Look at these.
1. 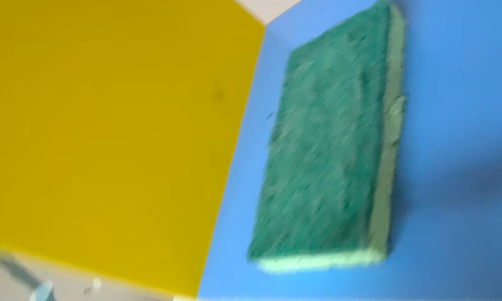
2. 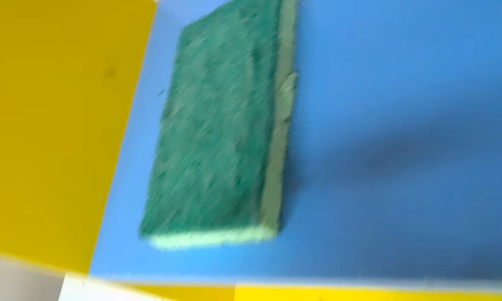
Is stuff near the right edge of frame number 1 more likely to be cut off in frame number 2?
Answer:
No
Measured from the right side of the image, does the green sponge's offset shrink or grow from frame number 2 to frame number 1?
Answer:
Shrink
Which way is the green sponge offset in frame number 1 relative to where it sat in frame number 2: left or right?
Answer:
Right
